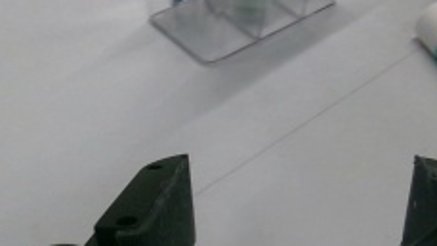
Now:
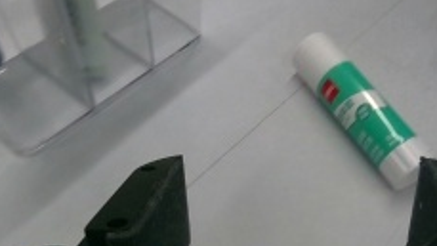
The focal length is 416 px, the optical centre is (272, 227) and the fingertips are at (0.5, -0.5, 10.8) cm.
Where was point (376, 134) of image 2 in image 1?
out of view
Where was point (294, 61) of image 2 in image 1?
[416, 27]
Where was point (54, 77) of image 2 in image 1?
[226, 15]
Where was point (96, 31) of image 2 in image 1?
out of view
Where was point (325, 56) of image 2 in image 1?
out of view
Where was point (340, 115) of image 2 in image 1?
out of view
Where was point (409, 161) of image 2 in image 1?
out of view
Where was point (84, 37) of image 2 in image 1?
out of view
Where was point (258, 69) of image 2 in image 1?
[384, 31]
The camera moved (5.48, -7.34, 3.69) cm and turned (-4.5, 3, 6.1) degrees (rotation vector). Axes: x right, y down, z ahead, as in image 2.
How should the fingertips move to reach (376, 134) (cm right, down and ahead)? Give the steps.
Match in image 1: out of view, so can't triangulate
Depth by eye: about 20.6 cm
Right of the camera = (x - centre x) * depth / focal length = (376 - 272) * 20.6 / 416 = 5.2 cm
Down from the camera = (y - centre y) * depth / focal length = (134 - 227) * 20.6 / 416 = -4.6 cm
From the fingertips = (right, down, depth) - fingertips = (5.2, -4.6, 20.6) - (0.5, -0.5, 10.8) = (4.7, -4.1, 9.8) cm
Between the fingers? no
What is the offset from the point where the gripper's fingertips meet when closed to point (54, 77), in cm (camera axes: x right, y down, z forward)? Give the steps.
Match in image 1: (226, 15)
Lens distortion: small
Without the rotation = (226, 15) rotated by (4.5, -3, -6.1) degrees = (176, -22)
Shift in x = 176 - 54 = 122 px
Pixels from centre = 176 - 272 = -96 px
Depth = (focal length * move right - pixels from centre * move ahead) / shift = (416 * 5.48 - (-96) * 3.69) / 122 = (2279.68 - (-354.24)) / 122 = 2633.92 / 122 = 21.6 cm
Right of the camera: about -11.5 cm
Down from the camera: about -7.9 cm
From the fingertips = (right, down, depth) - fingertips = (-11.5, -7.9, 21.6) - (0.5, -0.5, 10.8) = (-12.0, -7.4, 10.8) cm
Between the fingers? no
